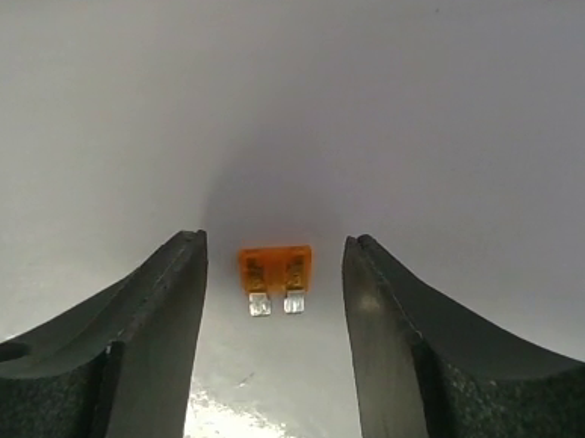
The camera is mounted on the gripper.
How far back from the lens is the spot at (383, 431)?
9.8 centimetres

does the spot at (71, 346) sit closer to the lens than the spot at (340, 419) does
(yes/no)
yes

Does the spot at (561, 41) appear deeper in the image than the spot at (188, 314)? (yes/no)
yes

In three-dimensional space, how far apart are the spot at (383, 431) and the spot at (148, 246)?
8.2 centimetres

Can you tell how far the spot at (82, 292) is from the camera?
15.7 centimetres

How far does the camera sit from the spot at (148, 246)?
15.6 centimetres

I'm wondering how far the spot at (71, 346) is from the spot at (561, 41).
13.7 centimetres

